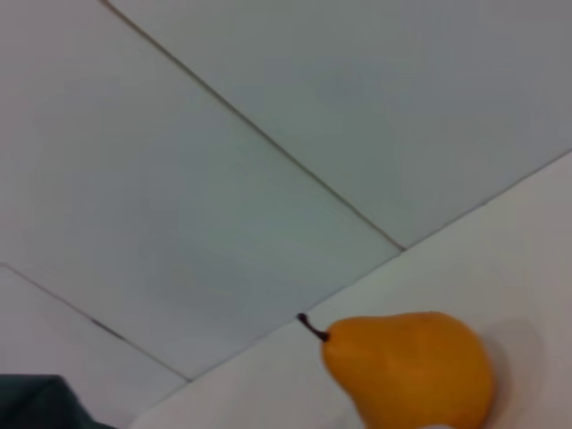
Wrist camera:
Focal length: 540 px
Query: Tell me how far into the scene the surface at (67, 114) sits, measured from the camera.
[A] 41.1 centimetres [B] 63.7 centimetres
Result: A
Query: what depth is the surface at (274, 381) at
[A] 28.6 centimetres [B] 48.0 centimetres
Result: B
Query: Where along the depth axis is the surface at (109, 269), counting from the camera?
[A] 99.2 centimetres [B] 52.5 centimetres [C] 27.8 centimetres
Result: B
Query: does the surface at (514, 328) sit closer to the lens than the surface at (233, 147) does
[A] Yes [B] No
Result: A
